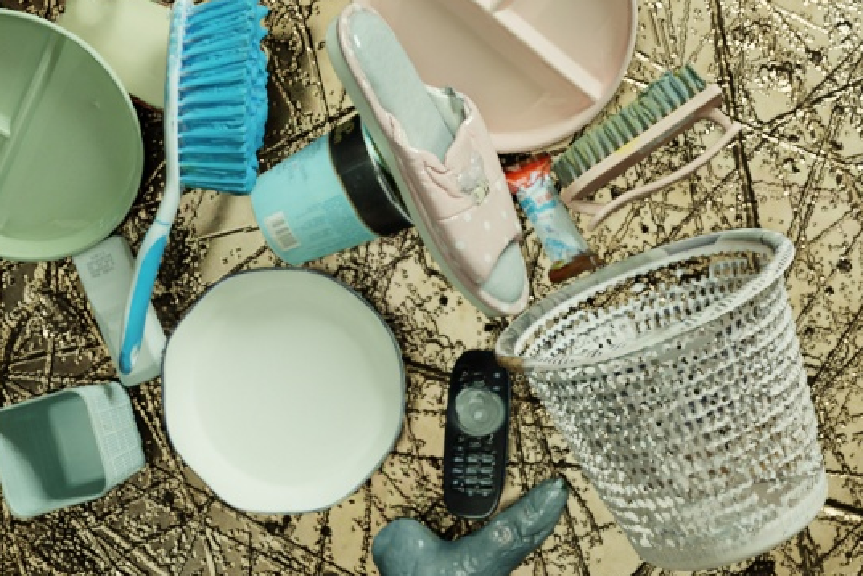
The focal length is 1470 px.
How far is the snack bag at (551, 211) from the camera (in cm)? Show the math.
Edge pixels: (525, 160), (575, 276)
Real size ≈ 10.1 cm
Size in pixels = √((575 − 525)² + (276 − 160)²) = 126 px
Distance = focal length × real size / size in pixels = 1470 × 10.1 / 126 = 117.8 cm
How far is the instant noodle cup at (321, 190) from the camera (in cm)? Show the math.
Edge pixels: (260, 230), (386, 169)
Real size ≈ 11.3 cm
Size in pixels = √((386 − 260)² + (230 − 169)²) = 140 px
Distance = focal length × real size / size in pixels = 1470 × 11.3 / 140 = 118.7 cm
